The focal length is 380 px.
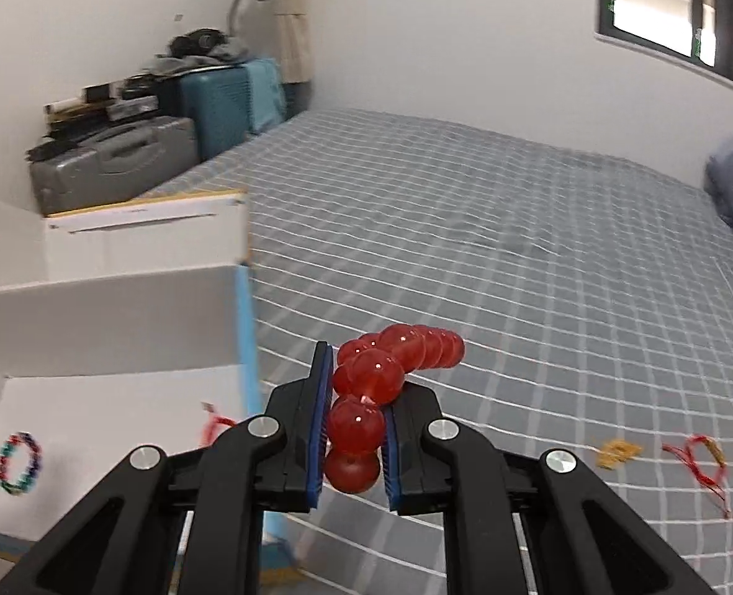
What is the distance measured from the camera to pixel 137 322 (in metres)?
0.316

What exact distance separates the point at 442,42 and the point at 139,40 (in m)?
0.963

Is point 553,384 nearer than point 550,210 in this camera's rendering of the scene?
Yes

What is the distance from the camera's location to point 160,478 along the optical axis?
0.193 feet

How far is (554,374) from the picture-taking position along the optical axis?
389mm

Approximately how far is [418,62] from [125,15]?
3.135 ft

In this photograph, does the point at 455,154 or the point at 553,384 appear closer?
the point at 553,384

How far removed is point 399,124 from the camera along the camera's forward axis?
1.112 meters

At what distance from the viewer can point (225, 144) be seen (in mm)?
1027

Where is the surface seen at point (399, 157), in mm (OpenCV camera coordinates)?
(87, -362, 948)

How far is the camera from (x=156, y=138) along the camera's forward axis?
0.819 metres

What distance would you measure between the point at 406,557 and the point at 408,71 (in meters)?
1.267

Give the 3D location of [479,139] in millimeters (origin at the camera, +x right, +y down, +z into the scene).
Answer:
(344, -469, 1045)

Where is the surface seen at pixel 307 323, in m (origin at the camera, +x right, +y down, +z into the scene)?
(-0.068, 0.031, 0.442)

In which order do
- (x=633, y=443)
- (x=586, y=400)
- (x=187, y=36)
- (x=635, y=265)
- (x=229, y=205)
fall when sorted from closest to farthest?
(x=633, y=443)
(x=586, y=400)
(x=229, y=205)
(x=635, y=265)
(x=187, y=36)

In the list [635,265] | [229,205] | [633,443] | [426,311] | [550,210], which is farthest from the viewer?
[550,210]

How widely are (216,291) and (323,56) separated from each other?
1.197 meters

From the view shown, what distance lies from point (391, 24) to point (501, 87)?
0.418 meters

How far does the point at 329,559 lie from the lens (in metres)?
0.232

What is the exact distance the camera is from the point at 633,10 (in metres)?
0.705

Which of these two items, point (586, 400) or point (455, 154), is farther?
point (455, 154)

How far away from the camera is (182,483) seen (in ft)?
0.210

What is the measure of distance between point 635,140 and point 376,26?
36.46 inches
